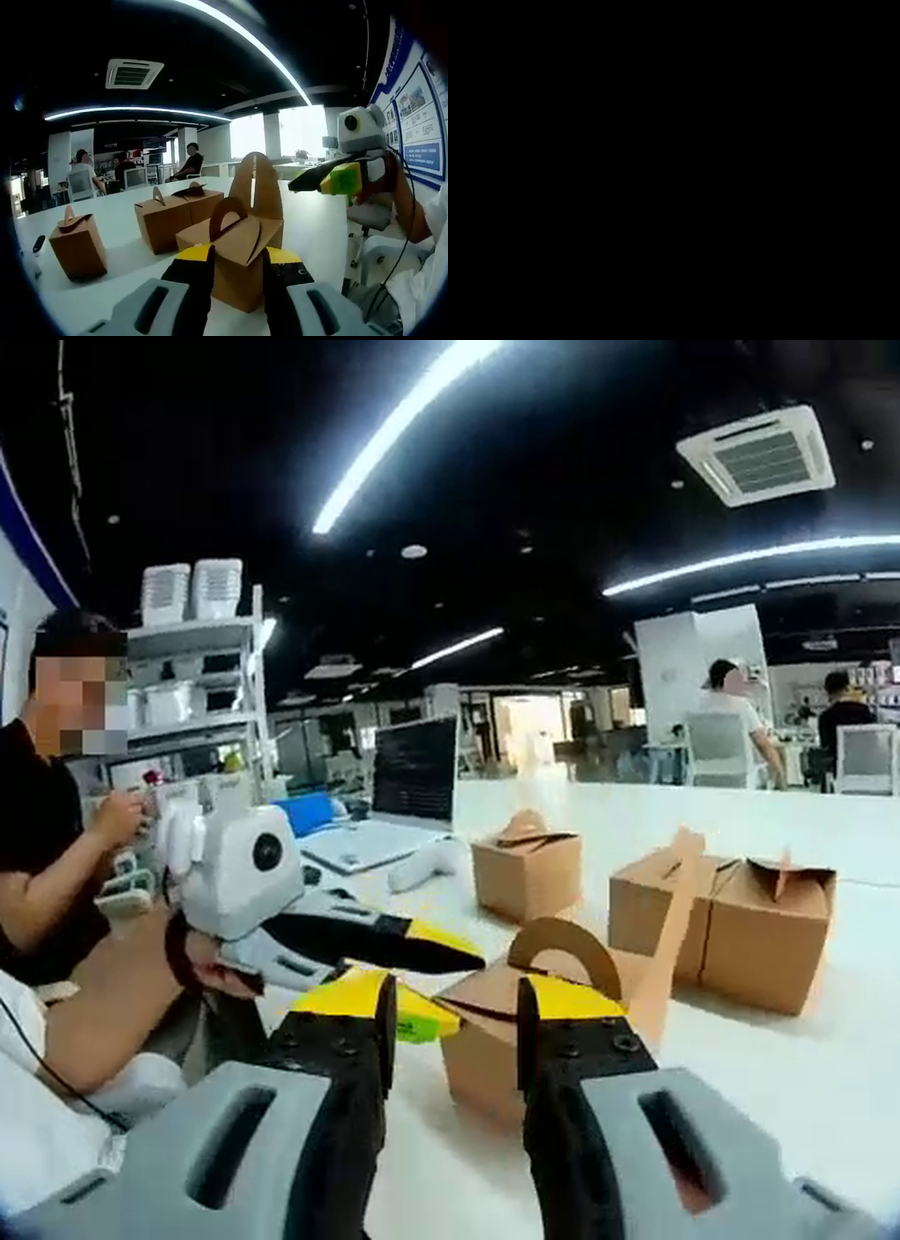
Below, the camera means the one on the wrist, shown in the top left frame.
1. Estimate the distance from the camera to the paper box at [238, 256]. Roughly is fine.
11 centimeters
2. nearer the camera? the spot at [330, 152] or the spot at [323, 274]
the spot at [323, 274]
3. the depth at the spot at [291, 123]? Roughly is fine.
425 centimeters
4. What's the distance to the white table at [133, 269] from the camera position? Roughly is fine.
17 centimeters
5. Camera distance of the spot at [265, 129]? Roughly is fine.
477 centimeters
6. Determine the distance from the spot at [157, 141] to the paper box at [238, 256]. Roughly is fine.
343 centimeters
